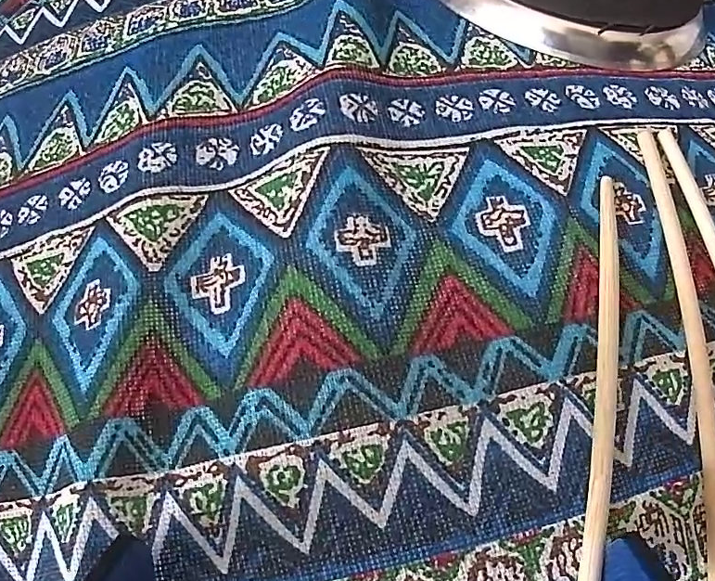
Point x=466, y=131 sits 160 millimetres from the camera.
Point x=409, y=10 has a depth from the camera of 187 millimetres.
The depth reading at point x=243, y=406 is 124 millimetres.
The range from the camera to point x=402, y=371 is 126 millimetres.
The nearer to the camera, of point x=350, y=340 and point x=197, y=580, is point x=197, y=580.
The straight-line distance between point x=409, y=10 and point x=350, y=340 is 128 millimetres.
